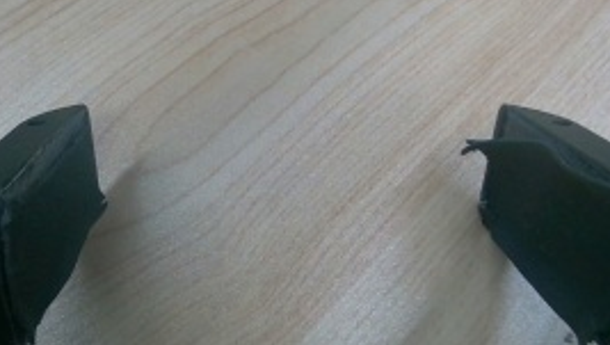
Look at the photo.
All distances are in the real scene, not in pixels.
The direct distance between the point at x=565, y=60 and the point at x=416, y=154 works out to 1.8 inches.
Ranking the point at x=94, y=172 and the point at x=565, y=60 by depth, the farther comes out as the point at x=565, y=60.
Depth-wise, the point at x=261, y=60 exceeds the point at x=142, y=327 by 0.9 inches.
